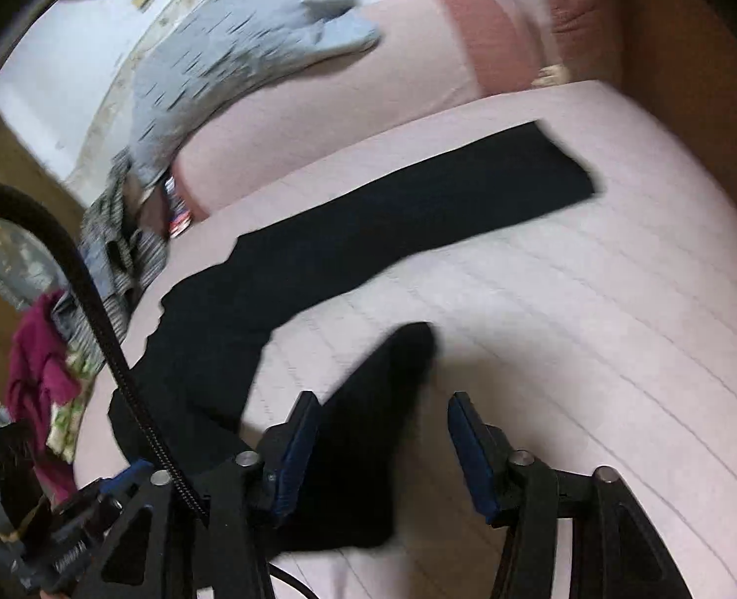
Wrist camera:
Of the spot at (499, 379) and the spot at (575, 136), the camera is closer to the spot at (499, 379).
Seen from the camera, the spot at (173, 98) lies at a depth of 41.8 centimeters.
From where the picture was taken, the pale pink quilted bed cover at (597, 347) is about 13.4 centimeters away.
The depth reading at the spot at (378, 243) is 25.1 centimeters.
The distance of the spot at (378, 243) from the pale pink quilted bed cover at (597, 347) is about 18.3 centimeters.
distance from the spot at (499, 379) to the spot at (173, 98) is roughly 70.2 centimeters
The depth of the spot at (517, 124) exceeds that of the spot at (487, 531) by 16.6 centimeters.
